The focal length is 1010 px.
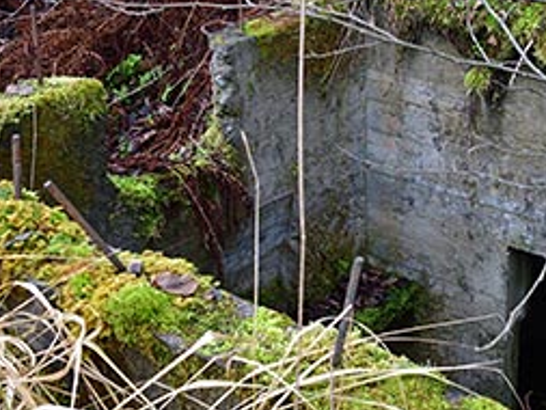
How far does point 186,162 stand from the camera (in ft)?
17.4

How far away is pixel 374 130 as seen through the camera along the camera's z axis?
19.8ft

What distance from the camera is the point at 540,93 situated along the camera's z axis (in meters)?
5.02

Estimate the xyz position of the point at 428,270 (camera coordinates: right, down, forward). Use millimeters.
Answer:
(966, 409, 6192)

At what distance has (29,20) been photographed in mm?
6772

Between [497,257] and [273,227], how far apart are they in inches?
52.2

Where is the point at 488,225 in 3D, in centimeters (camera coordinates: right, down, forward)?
(125, 12, 574)

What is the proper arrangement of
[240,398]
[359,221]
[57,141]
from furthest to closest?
1. [359,221]
2. [57,141]
3. [240,398]

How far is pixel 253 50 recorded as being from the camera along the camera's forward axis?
5.35 meters

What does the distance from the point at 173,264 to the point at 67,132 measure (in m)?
1.54

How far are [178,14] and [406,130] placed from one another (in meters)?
1.74

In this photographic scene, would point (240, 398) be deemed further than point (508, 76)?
No

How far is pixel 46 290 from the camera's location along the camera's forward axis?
2.81 meters

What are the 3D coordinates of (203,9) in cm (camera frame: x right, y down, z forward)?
(-42, -122, 640)

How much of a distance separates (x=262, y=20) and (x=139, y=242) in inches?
56.2

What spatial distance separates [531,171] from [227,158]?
165 centimetres

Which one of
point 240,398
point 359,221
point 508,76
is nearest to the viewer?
point 240,398

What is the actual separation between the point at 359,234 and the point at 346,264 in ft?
0.73

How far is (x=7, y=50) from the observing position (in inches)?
254

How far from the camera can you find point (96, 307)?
271 centimetres

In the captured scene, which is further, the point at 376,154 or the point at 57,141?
the point at 376,154

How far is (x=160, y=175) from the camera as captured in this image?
5.14 metres

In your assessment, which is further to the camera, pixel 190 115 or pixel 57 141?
pixel 190 115
